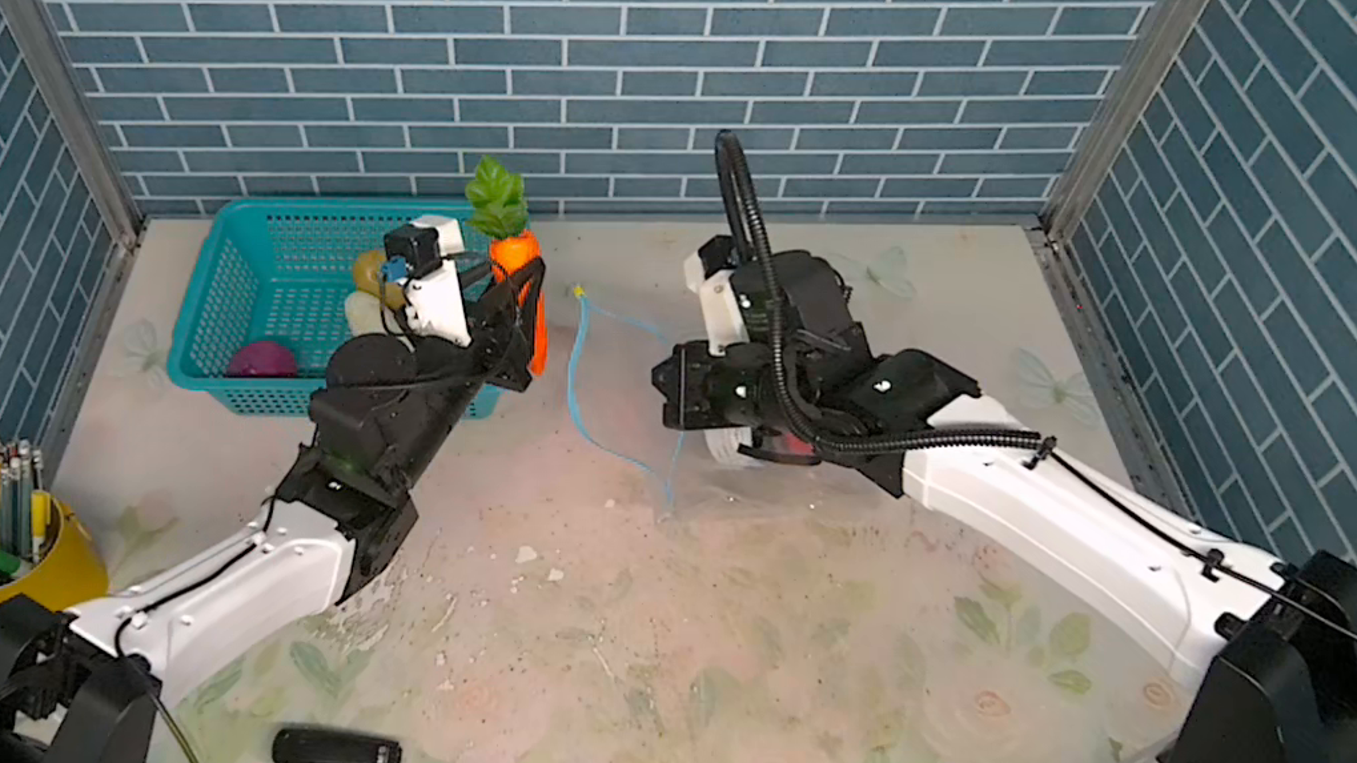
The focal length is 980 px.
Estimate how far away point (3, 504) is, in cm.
82.1
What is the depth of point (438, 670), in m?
0.878
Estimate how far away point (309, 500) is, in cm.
63.7
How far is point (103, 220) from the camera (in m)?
1.229
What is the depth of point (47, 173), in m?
1.106
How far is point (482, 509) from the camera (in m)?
0.976
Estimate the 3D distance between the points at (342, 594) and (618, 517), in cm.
40.2
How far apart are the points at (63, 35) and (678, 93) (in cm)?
67.7
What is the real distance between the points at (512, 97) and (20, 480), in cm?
63.4
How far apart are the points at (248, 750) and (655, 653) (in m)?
0.362
